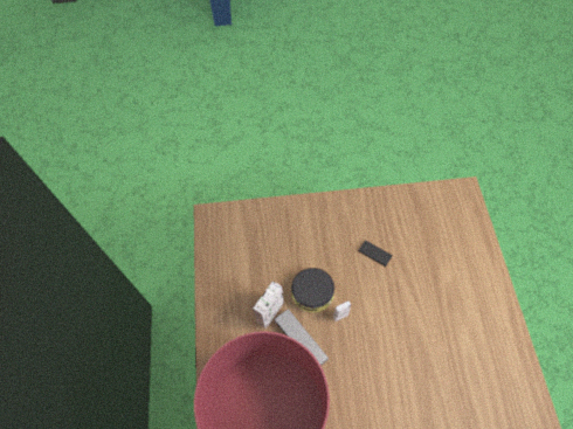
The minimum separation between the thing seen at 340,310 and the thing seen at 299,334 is 6.0 centimeters.
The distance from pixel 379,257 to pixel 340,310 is 16.6 centimeters.
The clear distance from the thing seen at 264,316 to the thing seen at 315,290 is 2.0 centimeters.
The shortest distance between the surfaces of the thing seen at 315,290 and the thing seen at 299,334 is 2.0 centimeters.
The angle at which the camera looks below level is 61°.
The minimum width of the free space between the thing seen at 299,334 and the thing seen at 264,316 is 0.8 centimeters.
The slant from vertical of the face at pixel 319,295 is 90°.
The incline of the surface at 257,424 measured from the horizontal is 0°.
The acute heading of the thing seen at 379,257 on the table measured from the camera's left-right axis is 34°.
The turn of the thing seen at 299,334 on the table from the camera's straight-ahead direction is 35°.
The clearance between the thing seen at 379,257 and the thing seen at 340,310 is 12.6 centimeters.
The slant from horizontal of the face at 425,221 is 0°.
